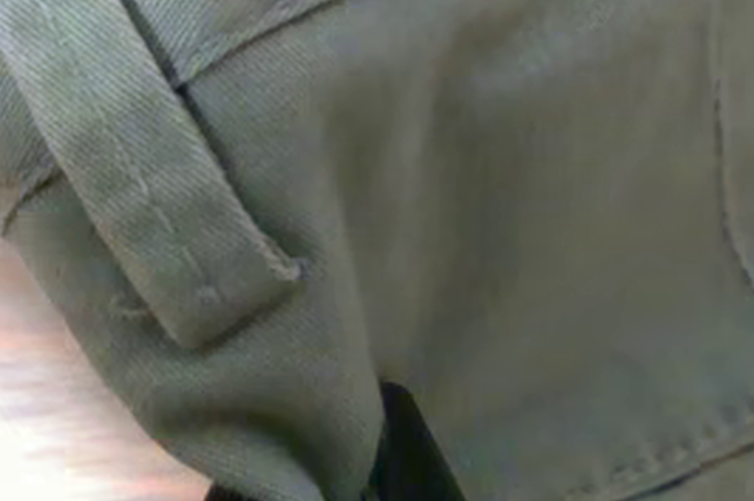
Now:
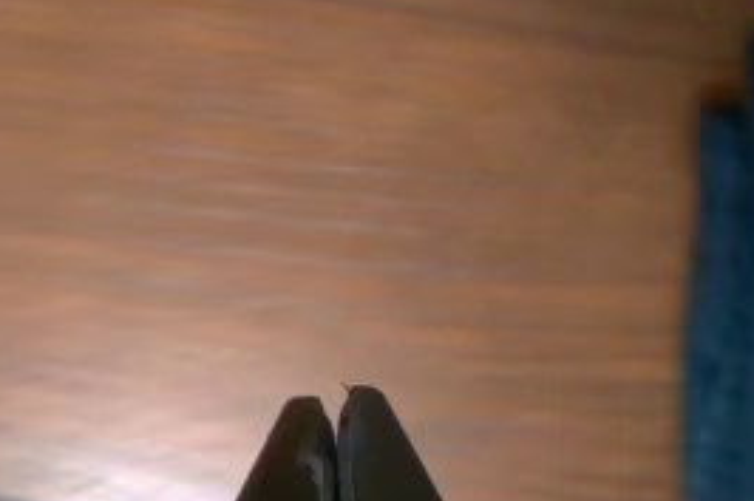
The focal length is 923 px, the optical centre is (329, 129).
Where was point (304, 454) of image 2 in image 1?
on the gripper
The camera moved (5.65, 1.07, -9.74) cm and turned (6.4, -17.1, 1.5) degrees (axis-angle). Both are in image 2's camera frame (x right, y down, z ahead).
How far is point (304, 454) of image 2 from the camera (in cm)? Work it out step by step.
Same point in image 1: it moves with the camera, so can't triangulate
Estimated depth ≈ 7.9 cm
